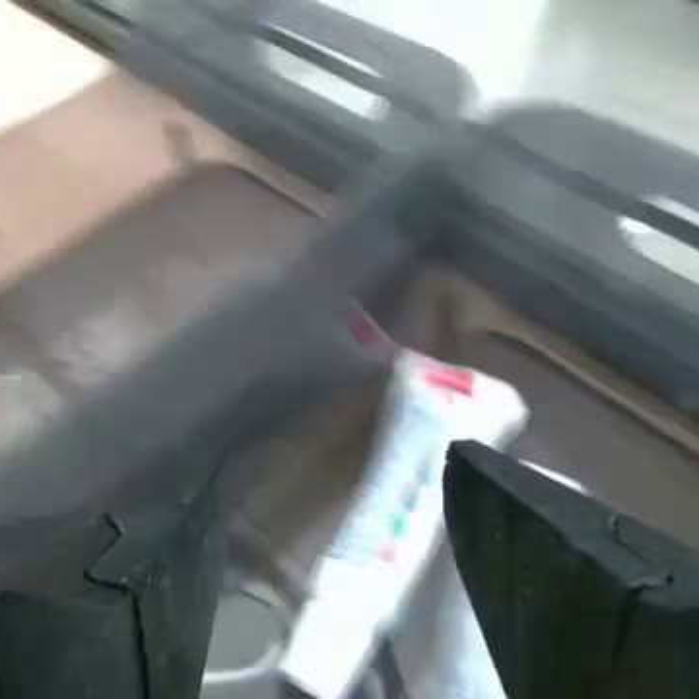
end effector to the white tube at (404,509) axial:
42 mm
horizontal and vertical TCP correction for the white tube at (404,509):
Right by 23 mm, down by 39 mm
